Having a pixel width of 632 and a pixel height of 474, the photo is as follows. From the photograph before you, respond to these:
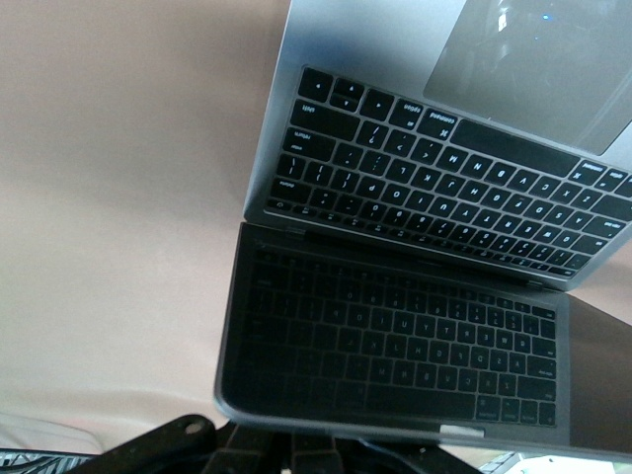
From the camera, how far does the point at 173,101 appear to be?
0.738ft

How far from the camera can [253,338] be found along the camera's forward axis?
217mm

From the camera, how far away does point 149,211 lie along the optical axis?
0.277 meters

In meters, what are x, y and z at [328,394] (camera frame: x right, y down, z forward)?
(0.005, 0.085, 0.212)

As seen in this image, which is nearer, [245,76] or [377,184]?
[245,76]

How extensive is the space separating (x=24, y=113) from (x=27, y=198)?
0.222ft

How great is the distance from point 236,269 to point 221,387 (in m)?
0.083

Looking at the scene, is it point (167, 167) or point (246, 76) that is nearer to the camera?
point (246, 76)

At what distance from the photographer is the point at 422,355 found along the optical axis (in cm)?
25.2

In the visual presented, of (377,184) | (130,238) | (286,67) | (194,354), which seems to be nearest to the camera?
(286,67)

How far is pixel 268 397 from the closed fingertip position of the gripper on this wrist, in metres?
0.041

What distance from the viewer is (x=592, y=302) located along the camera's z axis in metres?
0.362

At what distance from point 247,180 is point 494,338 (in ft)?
0.700

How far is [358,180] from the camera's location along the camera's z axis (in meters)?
0.259

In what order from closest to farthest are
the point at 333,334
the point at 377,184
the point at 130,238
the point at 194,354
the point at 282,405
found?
the point at 282,405, the point at 333,334, the point at 377,184, the point at 130,238, the point at 194,354

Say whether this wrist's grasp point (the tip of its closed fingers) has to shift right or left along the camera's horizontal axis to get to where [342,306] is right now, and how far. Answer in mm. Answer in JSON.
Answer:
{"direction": "right", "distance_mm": 26}

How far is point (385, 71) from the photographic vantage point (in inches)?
8.40

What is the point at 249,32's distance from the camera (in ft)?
0.662

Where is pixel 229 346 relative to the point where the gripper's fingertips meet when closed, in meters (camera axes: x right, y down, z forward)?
(-0.038, -0.005, 0.043)

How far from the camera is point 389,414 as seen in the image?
217mm

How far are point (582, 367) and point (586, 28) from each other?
0.231 m

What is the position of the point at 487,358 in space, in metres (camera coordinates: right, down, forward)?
(0.118, 0.083, 0.267)

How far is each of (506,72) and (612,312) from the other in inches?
11.57

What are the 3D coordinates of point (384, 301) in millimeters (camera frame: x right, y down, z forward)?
(47, 43, 273)

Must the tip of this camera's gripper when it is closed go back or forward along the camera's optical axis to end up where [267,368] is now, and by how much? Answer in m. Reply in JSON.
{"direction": "forward", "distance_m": 0.044}

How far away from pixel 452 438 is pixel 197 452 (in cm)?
15.8

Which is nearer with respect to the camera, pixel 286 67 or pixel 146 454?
pixel 146 454
